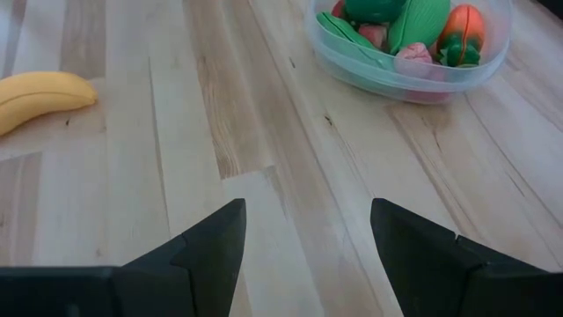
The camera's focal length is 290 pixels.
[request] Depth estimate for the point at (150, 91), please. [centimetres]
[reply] Roughly 27.1 centimetres.
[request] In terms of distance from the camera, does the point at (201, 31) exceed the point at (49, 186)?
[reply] yes
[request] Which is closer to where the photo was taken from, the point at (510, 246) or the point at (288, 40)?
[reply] The point at (510, 246), by the look of it.
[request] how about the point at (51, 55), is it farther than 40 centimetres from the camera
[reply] no
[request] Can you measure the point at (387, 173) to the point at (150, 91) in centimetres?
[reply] I'd say 22.6 centimetres.
